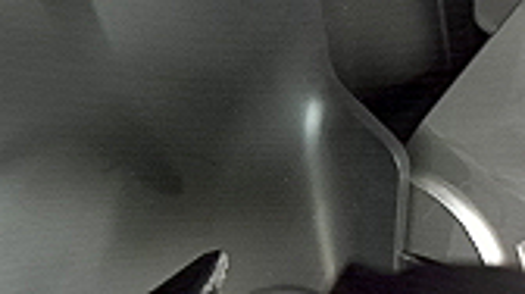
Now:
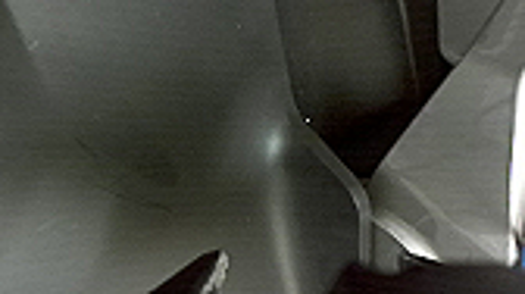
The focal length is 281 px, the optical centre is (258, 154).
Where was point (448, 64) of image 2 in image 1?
[484, 33]
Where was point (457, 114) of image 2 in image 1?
[505, 67]
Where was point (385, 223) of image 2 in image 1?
[423, 183]
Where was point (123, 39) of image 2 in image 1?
out of view
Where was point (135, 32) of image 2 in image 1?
out of view
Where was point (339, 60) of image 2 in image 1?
[371, 30]
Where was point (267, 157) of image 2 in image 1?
[306, 121]
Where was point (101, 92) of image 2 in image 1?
[158, 50]
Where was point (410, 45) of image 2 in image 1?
[443, 15]
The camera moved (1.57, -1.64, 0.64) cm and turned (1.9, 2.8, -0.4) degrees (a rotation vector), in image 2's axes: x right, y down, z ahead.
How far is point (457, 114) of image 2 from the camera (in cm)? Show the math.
Match in image 1: (505, 67)
Lens distortion: small
Corrected for the turn = (505, 67) rotated by (-1.9, -2.8, 0.4) degrees = (480, 82)
Disparity in y = 82 − 114 = -32 px
Pixels from centre = 82 − 154 = -72 px
Depth = (focal length × move down − pixels from centre × move ahead) ÷ disparity = (281 × (-1.64) − (-72) × 0.64) ÷ (-32) = (-460.84 − (-46.08)) ÷ (-32) = -414.76 ÷ (-32) = 13.0 cm
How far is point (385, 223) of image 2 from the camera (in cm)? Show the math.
Match in image 1: (423, 183)
Lens distortion: small
Corrected for the turn = (423, 183) rotated by (-1.9, -2.8, 0.4) degrees = (405, 193)
Disparity in y = 193 − 223 = -30 px
Pixels from centre = 193 − 154 = 39 px
Depth = (focal length × move down − pixels from centre × move ahead) ÷ disparity = (281 × (-1.64) − 39 × 0.64) ÷ (-30) = (-460.84 − 24.96) ÷ (-30) = -485.8 ÷ (-30) = 16.2 cm
